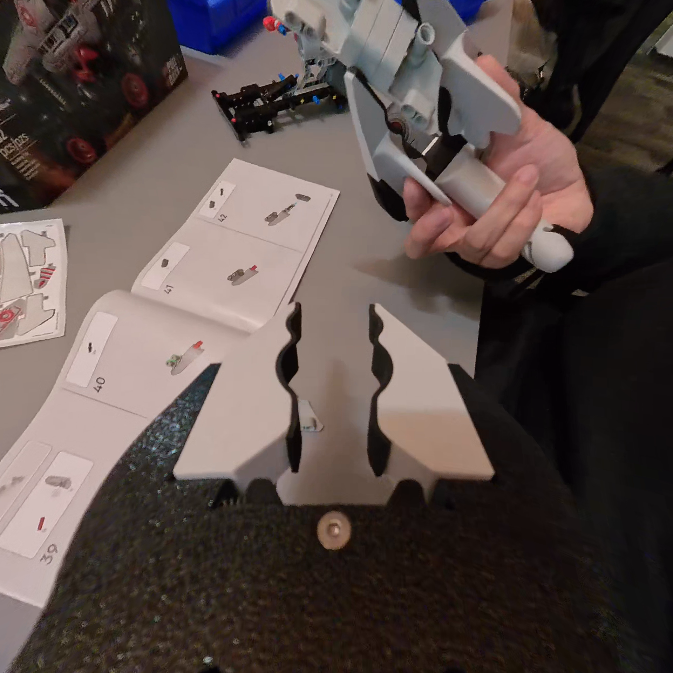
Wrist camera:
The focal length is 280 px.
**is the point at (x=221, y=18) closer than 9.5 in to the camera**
No

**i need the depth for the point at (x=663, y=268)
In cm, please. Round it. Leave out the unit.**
22

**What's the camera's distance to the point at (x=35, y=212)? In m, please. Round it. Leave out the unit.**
0.26

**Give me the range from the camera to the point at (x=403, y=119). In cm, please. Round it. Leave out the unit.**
25

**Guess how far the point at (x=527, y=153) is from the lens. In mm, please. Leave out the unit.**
178

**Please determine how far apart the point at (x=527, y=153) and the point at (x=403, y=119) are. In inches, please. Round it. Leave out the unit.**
5

